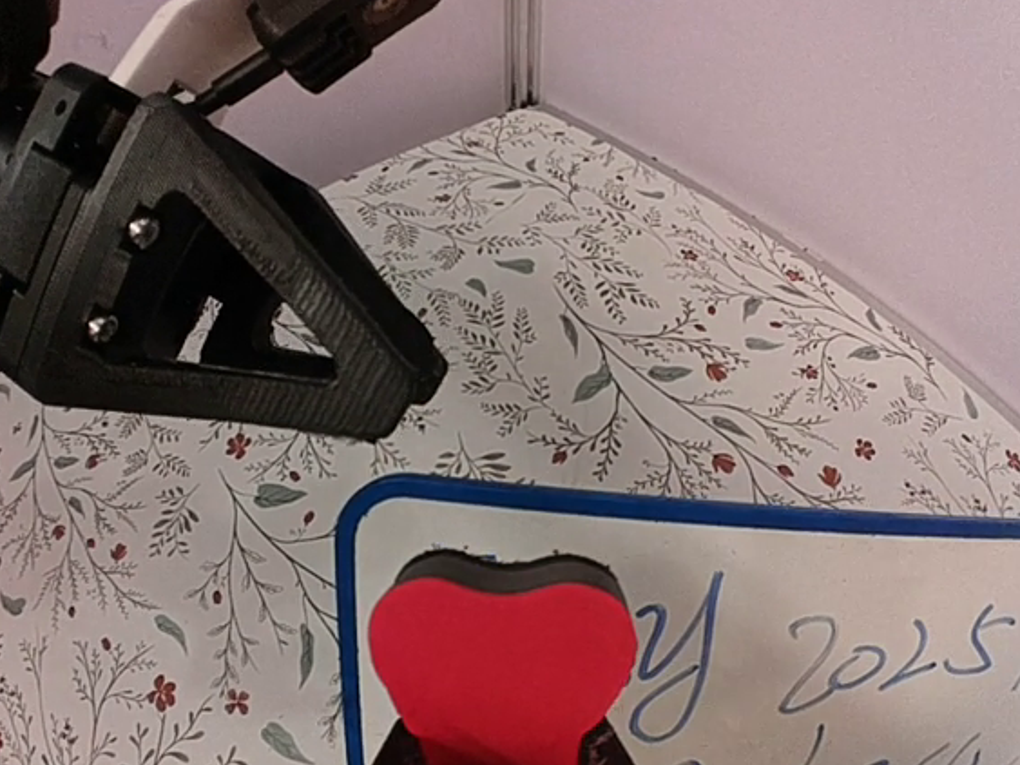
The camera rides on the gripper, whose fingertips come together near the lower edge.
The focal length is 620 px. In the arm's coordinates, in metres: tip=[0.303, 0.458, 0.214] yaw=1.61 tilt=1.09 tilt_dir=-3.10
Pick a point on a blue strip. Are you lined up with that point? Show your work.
Blue strip: pixel (549, 499)
Where the gripper would land if it went straight down: (502, 739)
Gap right in the image ≈ 0.013 m
Gap up in the image ≈ 0.063 m
Image right, in the arm's axes = (cos(yaw), sin(yaw)) = (cos(1.61), sin(1.61)) = (-0.039, 0.999)
Image up, in the arm's axes = (-sin(yaw), cos(yaw)) = (-0.999, -0.039)
Move = gap right × image right + gap up × image up = 0.013 × (-0.039, 0.999) + 0.063 × (-0.999, -0.039) = (-0.063, 0.011) m
New position = tip + move = (0.303, 0.458) + (-0.063, 0.011) = (0.240, 0.469) m
Length of the move = √((-0.063)² + 0.011²) = 0.064 m
Lined up (within 0.02 m)? 0.064 ≥ 0.02, so no
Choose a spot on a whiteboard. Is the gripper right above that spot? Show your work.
Whiteboard: pixel (846, 693)
Where the gripper would land if it went straight down: (502, 739)
Gap right in the image ≈ 0.105 m
Gap up in the image ≈ 0.011 m
Image right, in the arm's axes = (cos(yaw), sin(yaw)) = (cos(1.61), sin(1.61)) = (-0.039, 0.999)
Image up, in the arm's axes = (-sin(yaw), cos(yaw)) = (-0.999, -0.039)
Move = gap right × image right + gap up × image up = 0.105 × (-0.039, 0.999) + 0.011 × (-0.999, -0.039) = (-0.015, 0.104) m
New position = tip + move = (0.303, 0.458) + (-0.015, 0.104) = (0.288, 0.562) m
Length of the move = √((-0.015)² + 0.104²) = 0.105 m
Lined up (within 0.02 m)? 0.105 ≥ 0.02, so no
